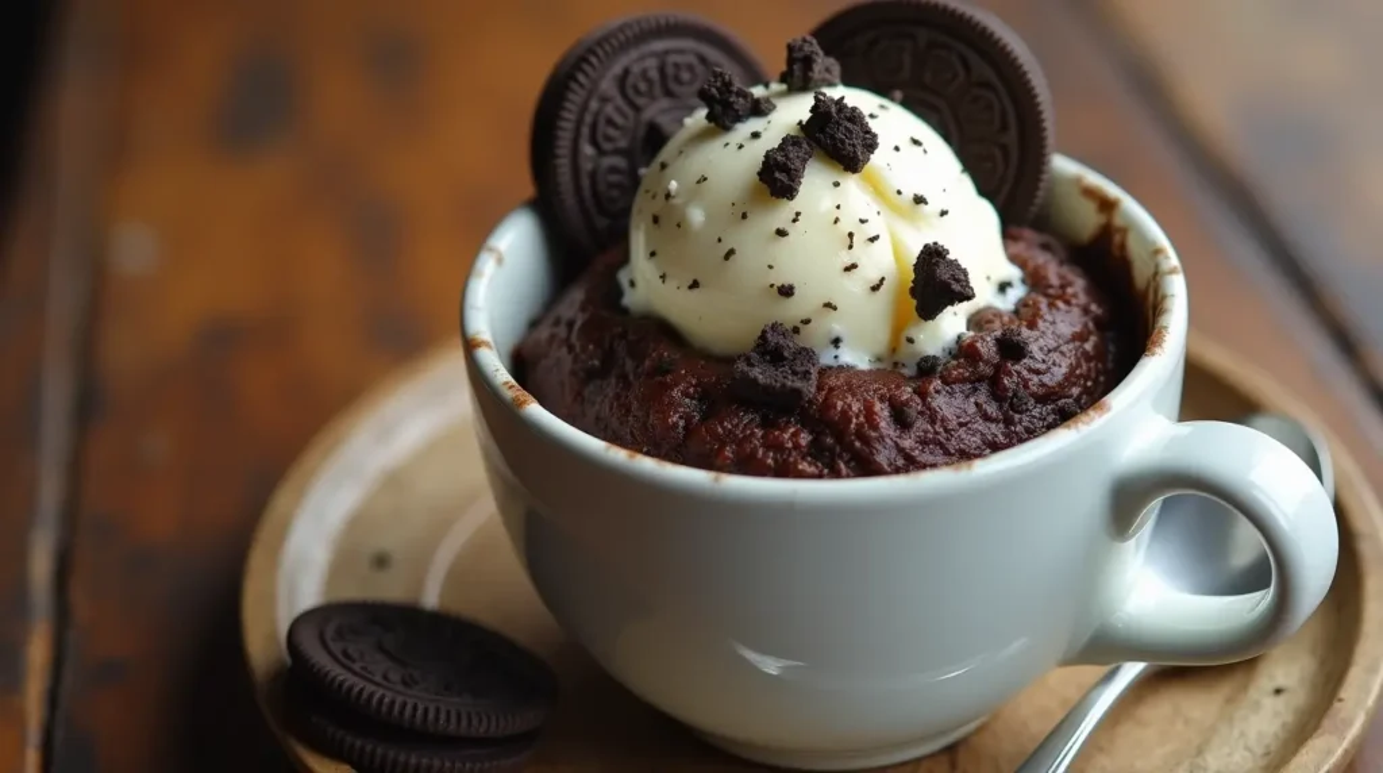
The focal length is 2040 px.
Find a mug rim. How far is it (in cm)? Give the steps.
Position in the image: (848, 485)
Edges: (472, 387), (1179, 347)
Span in the image = √((1179 − 472)² + (387 − 347)²) = 708 px
Actual span ≈ 9.5 cm
Depth = focal length × actual span ÷ span in the image = 2040 × 9.5 ÷ 708 = 27.4 cm
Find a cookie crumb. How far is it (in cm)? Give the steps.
Position in the image: (775, 370)
Edges: (731, 387), (816, 357)
Span in the image = √((816 − 731)² + (387 − 357)²) = 90 px
Actual span ≈ 1.2 cm
Depth = focal length × actual span ÷ span in the image = 2040 × 1.2 ÷ 90 = 27.2 cm
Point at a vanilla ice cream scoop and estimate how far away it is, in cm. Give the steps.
Position in the image: (811, 237)
Edges: (631, 229), (1001, 245)
Span in the image = √((1001 − 631)² + (245 − 229)²) = 370 px
Actual span ≈ 5.4 cm
Depth = focal length × actual span ÷ span in the image = 2040 × 5.4 ÷ 370 = 29.8 cm
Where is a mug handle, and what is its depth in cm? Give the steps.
Position in the image: (1262, 506)
Edges: (1164, 662), (1272, 441)
Span in the image = √((1272 − 1164)² + (662 − 441)²) = 246 px
Actual span ≈ 3.2 cm
Depth = focal length × actual span ÷ span in the image = 2040 × 3.2 ÷ 246 = 26.5 cm
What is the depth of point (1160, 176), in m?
0.442
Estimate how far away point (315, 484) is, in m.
0.351
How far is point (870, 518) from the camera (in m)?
0.258
